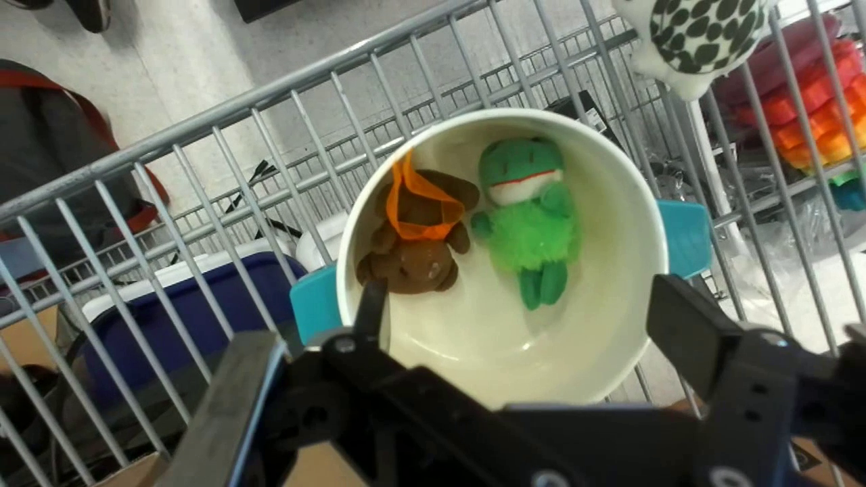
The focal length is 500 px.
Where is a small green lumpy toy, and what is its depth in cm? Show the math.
Location: (528, 228)
Edges: (503, 140), (545, 304)
Size in the image = √((545 - 503)² + (304 - 140)²) = 169 px
True size ≈ 7.2 cm
Depth = focal length × true size / size in the image = 500 × 7.2 / 169 = 21.3 cm
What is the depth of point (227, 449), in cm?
8.5
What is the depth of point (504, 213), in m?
0.208
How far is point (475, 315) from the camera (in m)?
0.232
